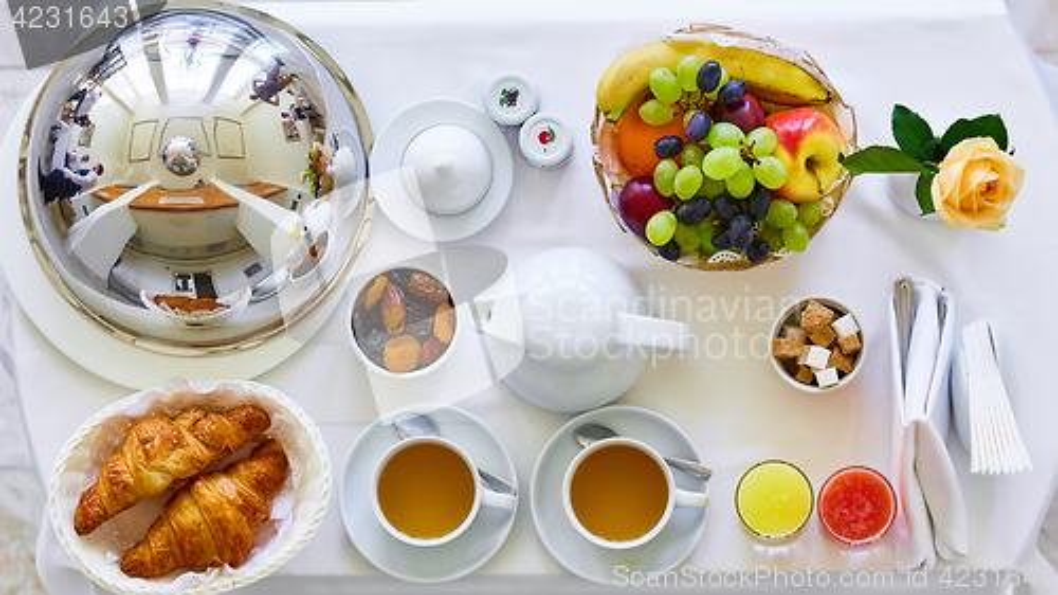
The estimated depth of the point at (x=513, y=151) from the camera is 94.5 centimetres.
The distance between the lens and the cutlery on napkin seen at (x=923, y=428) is 87.1 centimetres.
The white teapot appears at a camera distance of 81.7 centimetres.
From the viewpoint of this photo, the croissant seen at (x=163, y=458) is 84.3 centimetres away.
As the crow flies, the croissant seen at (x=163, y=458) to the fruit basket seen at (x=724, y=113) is 50.4 centimetres.
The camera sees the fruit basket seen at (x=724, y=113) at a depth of 81.1 centimetres.
